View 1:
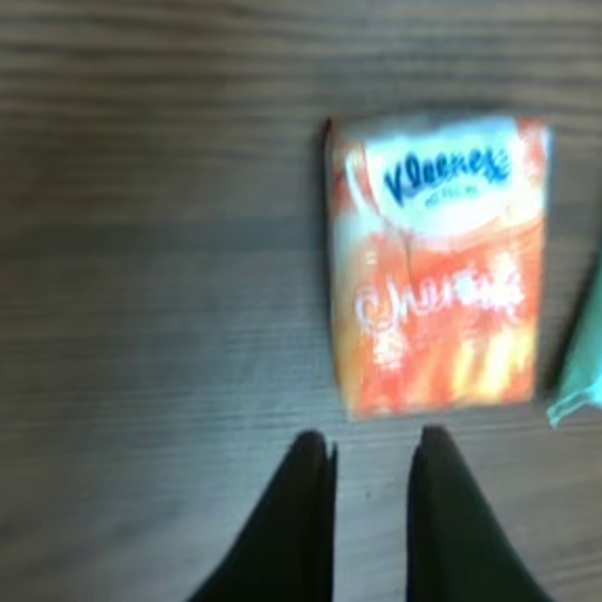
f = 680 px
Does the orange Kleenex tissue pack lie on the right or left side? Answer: right
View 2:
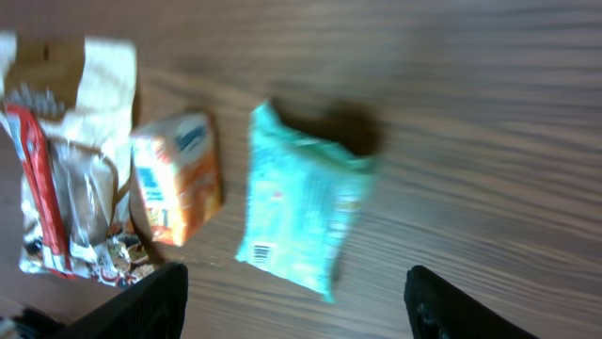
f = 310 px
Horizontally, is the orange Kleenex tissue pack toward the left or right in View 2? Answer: left
